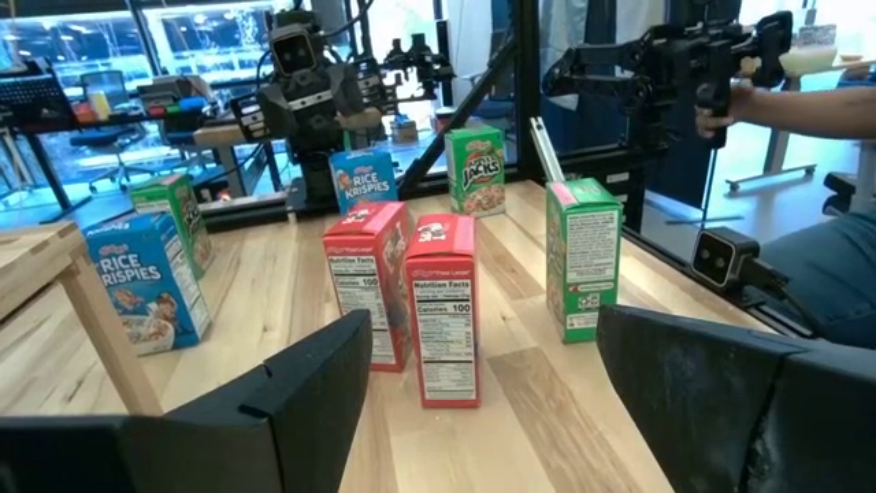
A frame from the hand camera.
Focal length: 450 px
Operator: how much do we shift the wrist sideways to center the fingers on the blue box near <144, 280>
[1] left: 28.0 cm
[2] right: 28.0 cm
Robot: [1]
Operator: Would the hand remain short of the blue box near <144, 280> following a 10 cm forward move along its axis?
[1] Yes
[2] No
Robot: [1]
